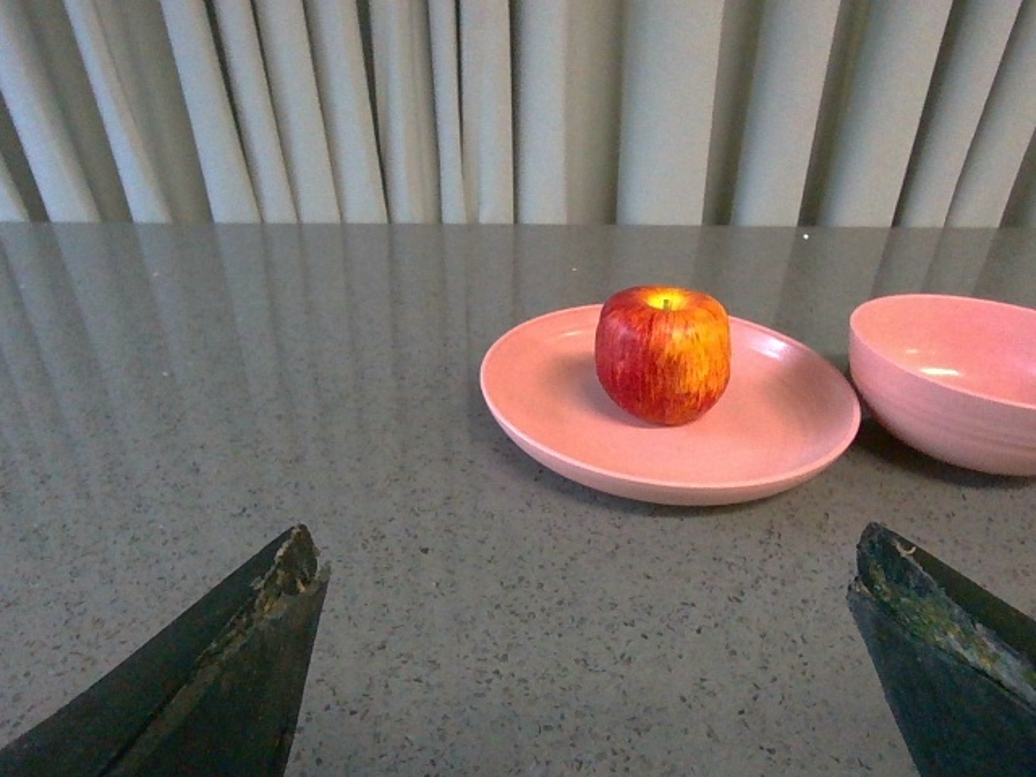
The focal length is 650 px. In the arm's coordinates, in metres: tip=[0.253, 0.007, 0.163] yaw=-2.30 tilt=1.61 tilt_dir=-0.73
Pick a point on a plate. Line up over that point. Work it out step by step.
Plate: pixel (782, 421)
Spot straight below the gripper: below the picture
Gap right in the picture ~ 0.136 m
Gap up in the picture ~ 0.218 m
Picture right, in the arm's axes = (cos(yaw), sin(yaw)) = (cos(-2.30), sin(-2.30)) = (-0.666, -0.746)
Picture up, in the arm's axes = (-sin(yaw), cos(yaw)) = (0.746, -0.666)
Move = gap right * picture right + gap up * picture up = 0.136 * (-0.666, -0.746) + 0.218 * (0.746, -0.666) = (0.072, -0.247) m
New position = tip + move = (0.253, 0.007) + (0.072, -0.247) = (0.325, -0.240) m
Length of the move = sqrt(0.072**2 + (-0.247)**2) = 0.257 m
Lined up before the move (within 0.02 m)? 0.257 >= 0.02, so no
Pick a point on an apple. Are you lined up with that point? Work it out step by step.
Apple: pixel (664, 335)
Spot straight below the gripper: below the picture
Gap right in the picture ~ 0.062 m
Gap up in the picture ~ 0.203 m
Picture right, in the arm's axes = (cos(yaw), sin(yaw)) = (cos(-2.30), sin(-2.30)) = (-0.666, -0.746)
Picture up, in the arm's axes = (-sin(yaw), cos(yaw)) = (0.746, -0.666)
Move = gap right * picture right + gap up * picture up = 0.062 * (-0.666, -0.746) + 0.203 * (0.746, -0.666) = (0.110, -0.181) m
New position = tip + move = (0.253, 0.007) + (0.110, -0.181) = (0.363, -0.174) m
Length of the move = sqrt(0.110**2 + (-0.181)**2) = 0.212 m
Lined up (within 0.02 m)? 0.212 >= 0.02, so no
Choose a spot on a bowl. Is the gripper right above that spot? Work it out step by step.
Bowl: pixel (941, 365)
Spot straight below the gripper: below the picture
Gap right in the picture ~ 0.245 m
Gap up in the picture ~ 0.263 m
Picture right, in the arm's axes = (cos(yaw), sin(yaw)) = (cos(-2.30), sin(-2.30)) = (-0.666, -0.746)
Picture up, in the arm's axes = (-sin(yaw), cos(yaw)) = (0.746, -0.666)
Move = gap right * picture right + gap up * picture up = 0.245 * (-0.666, -0.746) + 0.263 * (0.746, -0.666) = (0.033, -0.358) m
New position = tip + move = (0.253, 0.007) + (0.033, -0.358) = (0.286, -0.351) m
Length of the move = sqrt(0.033**2 + (-0.358)**2) = 0.360 m
Lined up (within 0.02 m)? 0.360 >= 0.02, so no
